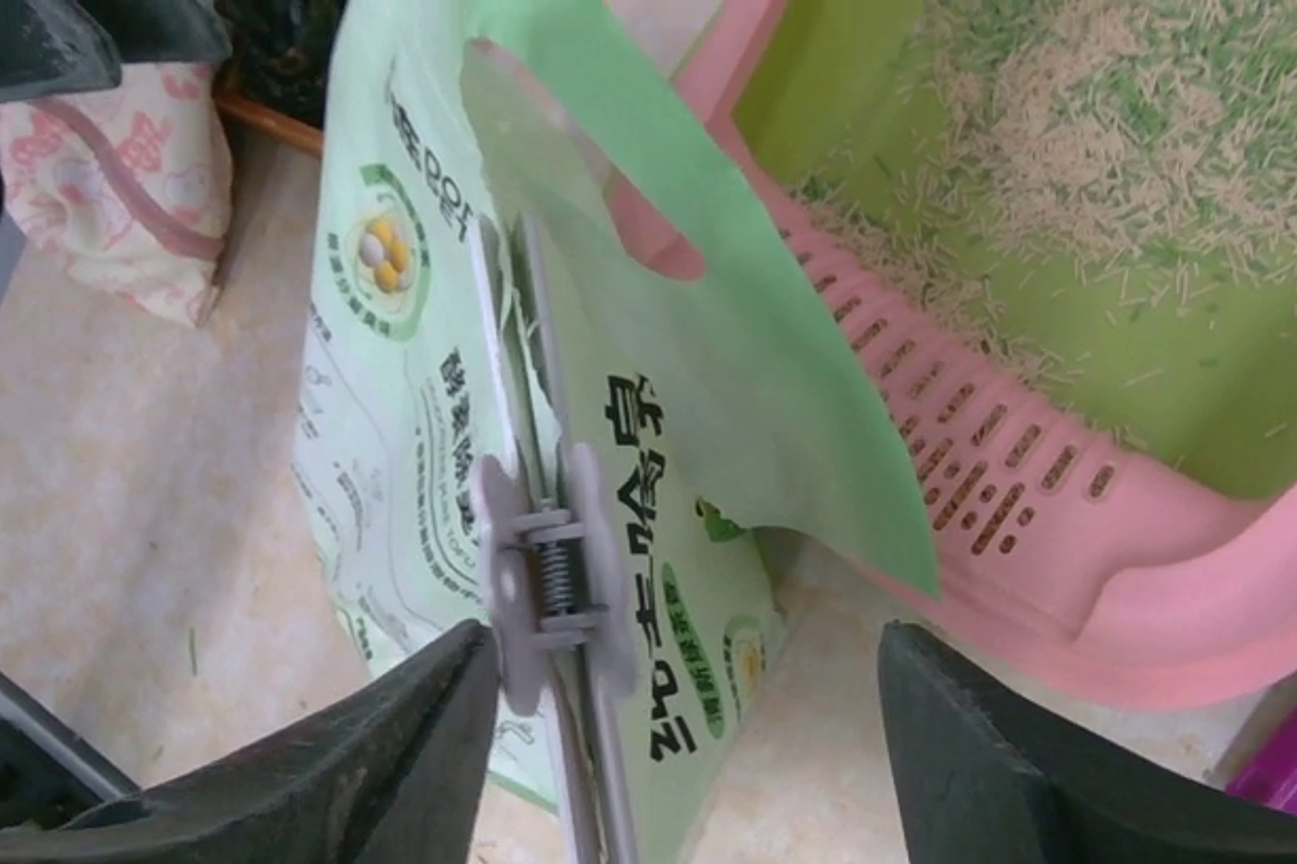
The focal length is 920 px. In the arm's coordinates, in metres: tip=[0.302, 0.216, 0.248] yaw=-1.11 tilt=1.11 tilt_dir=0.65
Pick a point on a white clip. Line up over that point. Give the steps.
White clip: at (554, 613)
Spot straight below the gripper: (916, 680)
Gap right in the picture ≈ -0.024 m
Gap up in the picture ≈ 0.004 m
Picture right, in the arm's axes = (cos(yaw), sin(yaw)) = (cos(-1.11), sin(-1.11)) = (0.445, -0.896)
Picture up, in the arm's axes = (-sin(yaw), cos(yaw)) = (0.896, 0.445)
Move = gap right × picture right + gap up × picture up = -0.024 × (0.445, -0.896) + 0.004 × (0.896, 0.445) = (-0.007, 0.023) m
Goal = tip + move = (0.302, 0.216) + (-0.007, 0.023) = (0.295, 0.239) m
Length of the move = √((-0.007)² + 0.023²) = 0.024 m
Lined up before moving (within 0.02 m)? 0.024 ≥ 0.02, so no
